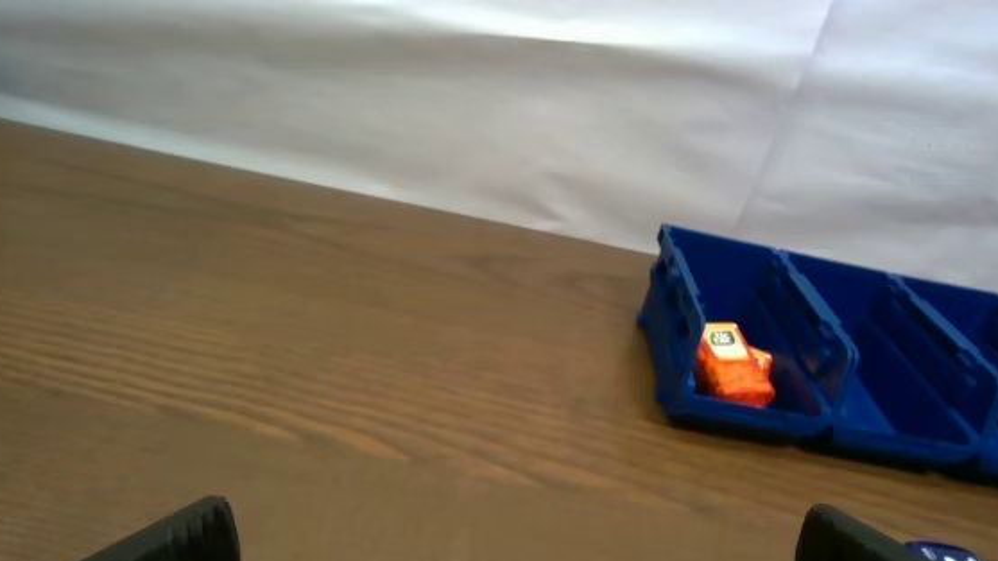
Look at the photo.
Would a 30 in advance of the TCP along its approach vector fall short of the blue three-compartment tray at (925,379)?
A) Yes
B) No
B)
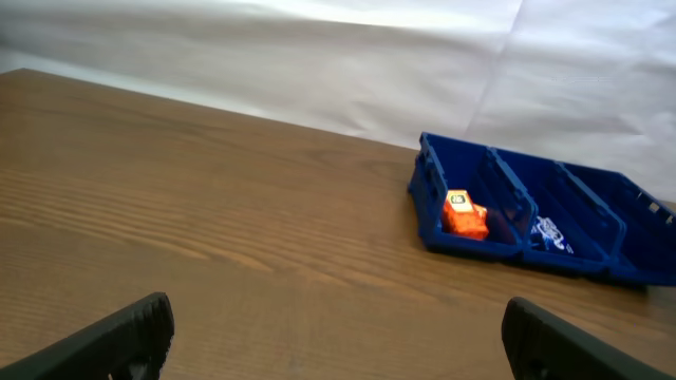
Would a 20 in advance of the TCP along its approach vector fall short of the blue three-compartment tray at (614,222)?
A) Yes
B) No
B)
